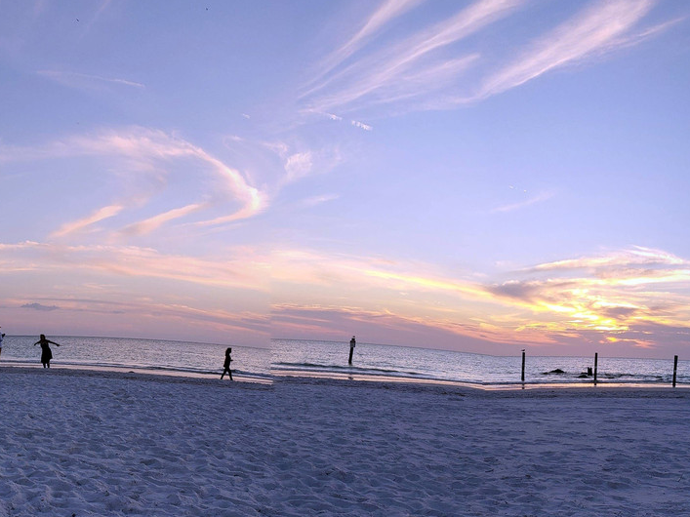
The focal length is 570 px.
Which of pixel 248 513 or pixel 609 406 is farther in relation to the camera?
pixel 609 406

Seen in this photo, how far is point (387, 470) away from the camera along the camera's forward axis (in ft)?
32.5

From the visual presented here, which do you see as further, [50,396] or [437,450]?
[50,396]

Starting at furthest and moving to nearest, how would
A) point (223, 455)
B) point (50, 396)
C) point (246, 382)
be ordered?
point (246, 382) → point (50, 396) → point (223, 455)

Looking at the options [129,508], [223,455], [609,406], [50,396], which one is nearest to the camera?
[129,508]

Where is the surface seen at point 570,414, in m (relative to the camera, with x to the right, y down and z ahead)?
(6.91, 4.86, 17.87)

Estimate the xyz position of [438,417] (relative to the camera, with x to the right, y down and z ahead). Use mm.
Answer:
(2673, 4617, 16443)

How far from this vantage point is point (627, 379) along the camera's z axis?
146ft

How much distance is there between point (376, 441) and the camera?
12238 millimetres

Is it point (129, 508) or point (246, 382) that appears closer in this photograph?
point (129, 508)

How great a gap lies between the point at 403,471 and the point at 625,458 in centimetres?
469

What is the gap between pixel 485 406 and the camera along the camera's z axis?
64.8 ft

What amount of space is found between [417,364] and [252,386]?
56.1 meters

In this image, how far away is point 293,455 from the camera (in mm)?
10596

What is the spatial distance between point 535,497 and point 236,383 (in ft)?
56.0

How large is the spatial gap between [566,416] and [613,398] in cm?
738

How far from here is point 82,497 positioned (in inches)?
297

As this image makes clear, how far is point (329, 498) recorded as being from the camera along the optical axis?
8.25 m

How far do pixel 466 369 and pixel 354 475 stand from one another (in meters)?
65.0

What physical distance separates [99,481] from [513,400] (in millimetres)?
17203

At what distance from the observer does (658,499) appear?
8680mm

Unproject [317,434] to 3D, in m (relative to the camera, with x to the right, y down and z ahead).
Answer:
(-0.62, 3.97, 12.58)

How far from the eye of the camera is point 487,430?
569 inches
